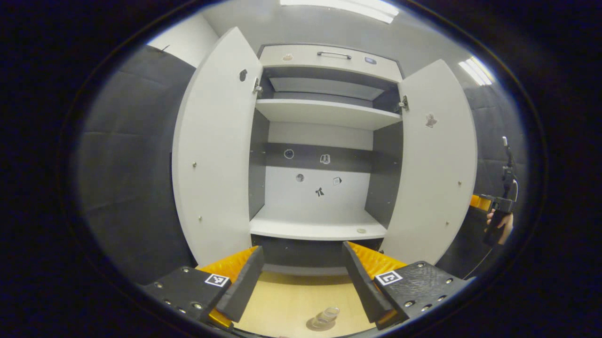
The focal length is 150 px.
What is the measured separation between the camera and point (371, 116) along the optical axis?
1.467ft

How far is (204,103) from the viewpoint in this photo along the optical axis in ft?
0.589

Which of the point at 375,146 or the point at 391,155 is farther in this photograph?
the point at 375,146

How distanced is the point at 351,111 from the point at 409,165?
26.9cm

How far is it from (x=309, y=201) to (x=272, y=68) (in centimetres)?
66.2

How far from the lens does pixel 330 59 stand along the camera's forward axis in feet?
1.203

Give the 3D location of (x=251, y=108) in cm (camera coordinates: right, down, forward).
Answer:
(-13.8, -20.5, 38.0)

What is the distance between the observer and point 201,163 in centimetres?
20.4

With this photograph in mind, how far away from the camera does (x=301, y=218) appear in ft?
1.894

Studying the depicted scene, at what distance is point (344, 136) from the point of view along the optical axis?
0.664 meters

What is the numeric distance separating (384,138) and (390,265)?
604 millimetres

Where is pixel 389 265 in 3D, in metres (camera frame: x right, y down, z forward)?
(0.072, 0.086, 0.082)

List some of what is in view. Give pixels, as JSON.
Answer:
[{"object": "wooden table", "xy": [291, 300]}, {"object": "cabinet", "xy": [329, 58]}, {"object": "round coaster", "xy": [316, 325]}]

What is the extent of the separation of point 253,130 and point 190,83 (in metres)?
0.338

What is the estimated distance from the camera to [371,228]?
0.475 metres

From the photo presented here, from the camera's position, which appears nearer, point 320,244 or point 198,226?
point 198,226

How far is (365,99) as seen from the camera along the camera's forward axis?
2.050ft

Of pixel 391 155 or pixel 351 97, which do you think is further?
pixel 351 97
